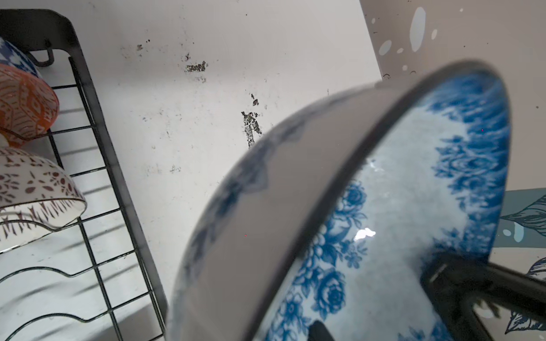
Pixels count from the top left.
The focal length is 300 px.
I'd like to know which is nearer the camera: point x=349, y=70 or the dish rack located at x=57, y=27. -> The dish rack located at x=57, y=27, by the look of it.
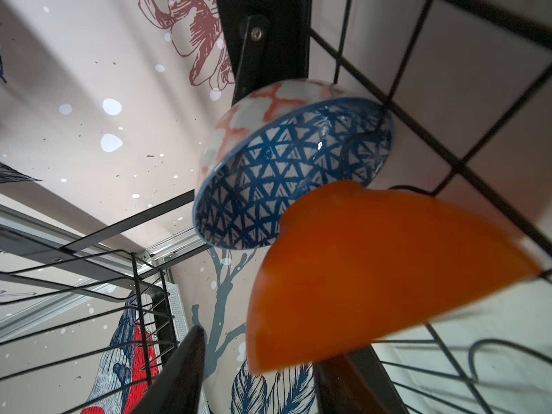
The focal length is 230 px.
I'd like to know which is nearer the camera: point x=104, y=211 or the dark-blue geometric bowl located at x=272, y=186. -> The dark-blue geometric bowl located at x=272, y=186, by the look of it.
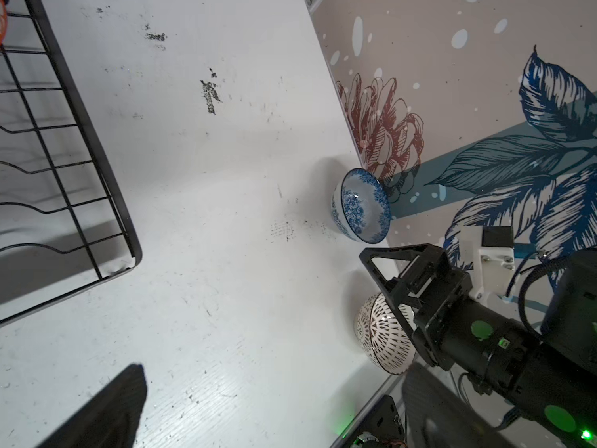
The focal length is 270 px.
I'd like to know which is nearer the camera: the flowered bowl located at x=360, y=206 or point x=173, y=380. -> Point x=173, y=380, by the look of it.
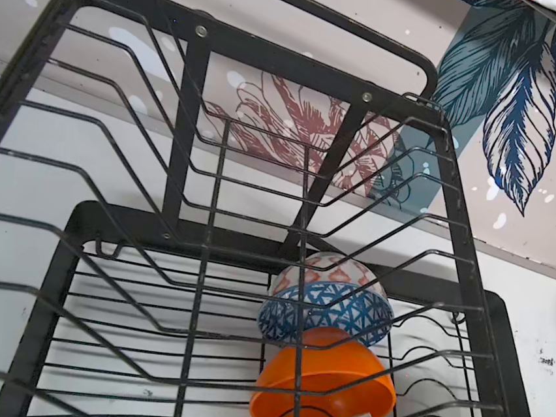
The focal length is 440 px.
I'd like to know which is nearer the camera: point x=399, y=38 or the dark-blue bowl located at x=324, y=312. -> The dark-blue bowl located at x=324, y=312, by the look of it.
